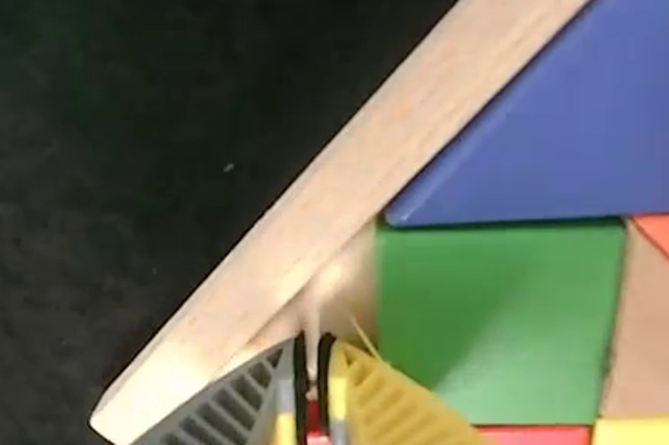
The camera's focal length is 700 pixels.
Tell me the width of the green square at (x=497, y=317) in the real world. Answer in a sentence.
The width across the green square at (x=497, y=317) works out to 0.041 m.
If you measured straight from the dark blue triangle at (x=637, y=107) to the green square at (x=497, y=317) with a ruler, what would you get? Answer in a sentence.
The green square at (x=497, y=317) lies at a distance from the dark blue triangle at (x=637, y=107) of about 0.041 m.
depth from camera for the dark blue triangle at (x=637, y=107)
Answer in a sentence.
Judging by eye, the dark blue triangle at (x=637, y=107) is 0.106 m from the camera.
distance from camera to the green square at (x=497, y=317)? Answer in a sentence.
In camera coordinates, the green square at (x=497, y=317) has a depth of 0.125 m.
